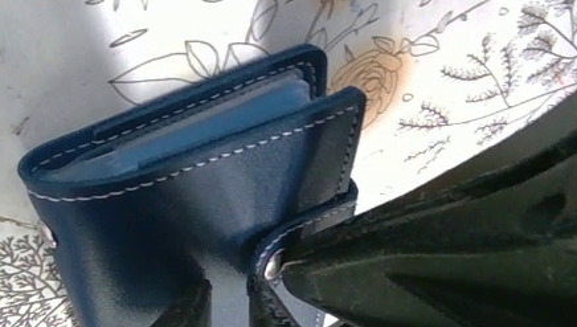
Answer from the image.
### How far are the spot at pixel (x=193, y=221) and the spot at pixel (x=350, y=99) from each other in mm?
45mm

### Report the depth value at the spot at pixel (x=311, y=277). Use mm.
144mm

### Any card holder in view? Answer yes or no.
Yes

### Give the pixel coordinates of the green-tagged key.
No green-tagged key in this image

